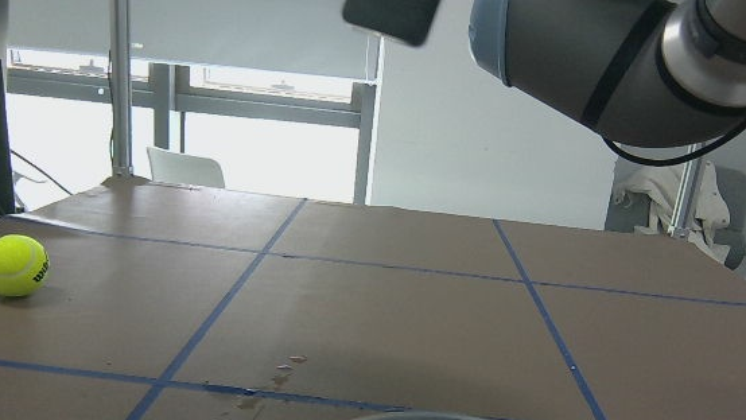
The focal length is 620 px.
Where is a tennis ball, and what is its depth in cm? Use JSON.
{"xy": [15, 264], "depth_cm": 67.3}
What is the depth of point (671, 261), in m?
1.15
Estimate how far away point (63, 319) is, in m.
0.65
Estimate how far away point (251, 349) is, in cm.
63.6
